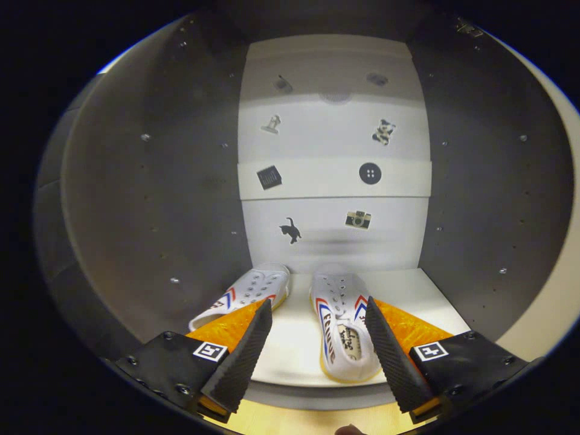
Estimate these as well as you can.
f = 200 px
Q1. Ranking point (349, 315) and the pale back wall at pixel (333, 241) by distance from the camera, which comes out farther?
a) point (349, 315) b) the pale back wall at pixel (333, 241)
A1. b)

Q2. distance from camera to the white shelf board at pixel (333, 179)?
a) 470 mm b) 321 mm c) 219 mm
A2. b)

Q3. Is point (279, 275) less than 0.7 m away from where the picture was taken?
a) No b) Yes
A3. b)

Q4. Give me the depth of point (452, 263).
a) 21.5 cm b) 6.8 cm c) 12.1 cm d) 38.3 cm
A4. a)

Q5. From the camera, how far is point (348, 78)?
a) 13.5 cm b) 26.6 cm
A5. b)

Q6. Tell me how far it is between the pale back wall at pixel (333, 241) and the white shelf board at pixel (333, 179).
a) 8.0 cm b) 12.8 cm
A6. b)

